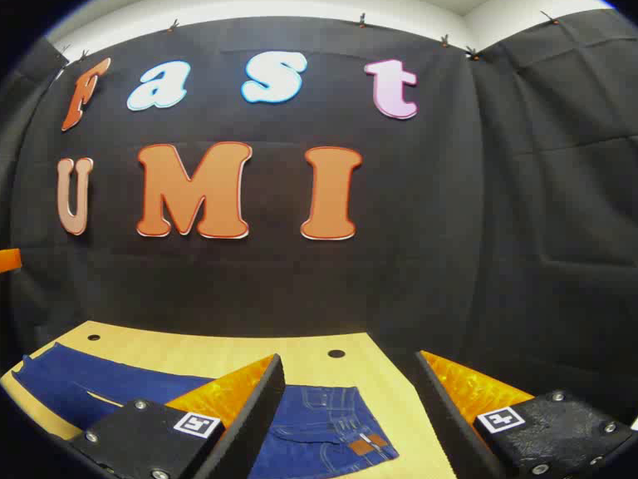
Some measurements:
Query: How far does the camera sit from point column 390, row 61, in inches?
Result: 28.0 inches
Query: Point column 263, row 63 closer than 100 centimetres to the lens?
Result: yes
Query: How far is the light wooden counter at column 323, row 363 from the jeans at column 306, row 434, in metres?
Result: 0.301 metres
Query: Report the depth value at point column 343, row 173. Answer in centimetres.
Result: 74.5 centimetres
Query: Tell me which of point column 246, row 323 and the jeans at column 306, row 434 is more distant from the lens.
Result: point column 246, row 323
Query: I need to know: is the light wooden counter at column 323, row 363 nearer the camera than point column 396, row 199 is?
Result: yes
